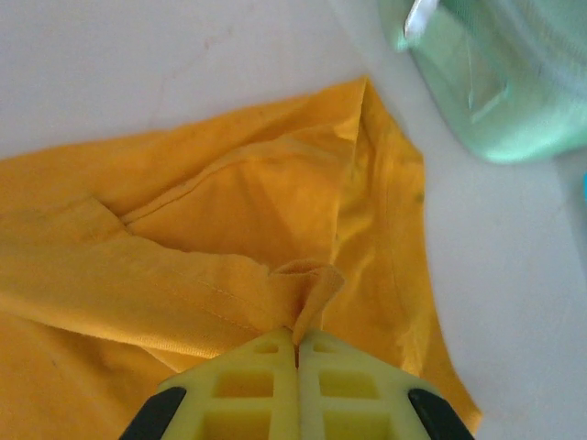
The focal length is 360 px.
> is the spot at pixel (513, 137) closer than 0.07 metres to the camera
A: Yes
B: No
B: No
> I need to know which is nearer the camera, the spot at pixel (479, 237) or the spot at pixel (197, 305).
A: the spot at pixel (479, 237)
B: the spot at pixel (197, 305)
B: the spot at pixel (197, 305)
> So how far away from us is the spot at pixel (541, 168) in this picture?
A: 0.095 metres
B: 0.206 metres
B: 0.206 metres
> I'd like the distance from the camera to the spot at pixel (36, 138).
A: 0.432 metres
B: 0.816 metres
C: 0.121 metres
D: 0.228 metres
D: 0.228 metres
